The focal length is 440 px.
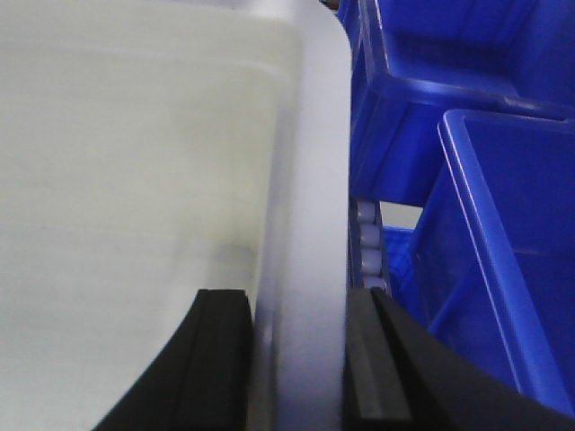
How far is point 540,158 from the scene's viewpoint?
385 mm

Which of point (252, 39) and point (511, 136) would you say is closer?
point (252, 39)

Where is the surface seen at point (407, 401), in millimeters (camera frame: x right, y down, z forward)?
(21, 35, 78)

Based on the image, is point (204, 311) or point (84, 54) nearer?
point (204, 311)

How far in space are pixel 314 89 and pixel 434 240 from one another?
1.039 feet

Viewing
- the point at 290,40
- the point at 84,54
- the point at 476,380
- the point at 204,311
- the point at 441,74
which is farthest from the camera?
the point at 441,74

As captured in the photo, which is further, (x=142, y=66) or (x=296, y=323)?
(x=142, y=66)

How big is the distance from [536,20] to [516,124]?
1.383ft

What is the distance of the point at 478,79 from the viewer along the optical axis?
719 millimetres

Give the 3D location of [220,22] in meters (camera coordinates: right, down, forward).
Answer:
(-0.028, -0.075, 0.186)

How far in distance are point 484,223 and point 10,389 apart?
323 millimetres

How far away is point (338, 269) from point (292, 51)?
0.097 metres

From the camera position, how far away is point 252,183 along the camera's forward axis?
0.270 m

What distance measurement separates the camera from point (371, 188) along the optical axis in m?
0.500

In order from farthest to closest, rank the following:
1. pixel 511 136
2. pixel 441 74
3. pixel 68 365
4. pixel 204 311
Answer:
pixel 441 74 > pixel 511 136 > pixel 68 365 > pixel 204 311

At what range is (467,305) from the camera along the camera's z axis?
0.327 meters

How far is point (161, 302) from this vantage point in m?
0.308

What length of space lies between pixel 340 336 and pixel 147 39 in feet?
0.539

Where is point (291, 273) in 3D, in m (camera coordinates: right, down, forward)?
(0.001, 0.018, 0.114)

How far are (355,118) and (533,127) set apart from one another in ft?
0.533

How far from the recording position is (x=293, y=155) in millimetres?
139

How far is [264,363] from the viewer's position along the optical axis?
3.94 inches

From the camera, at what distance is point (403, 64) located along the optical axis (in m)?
0.705
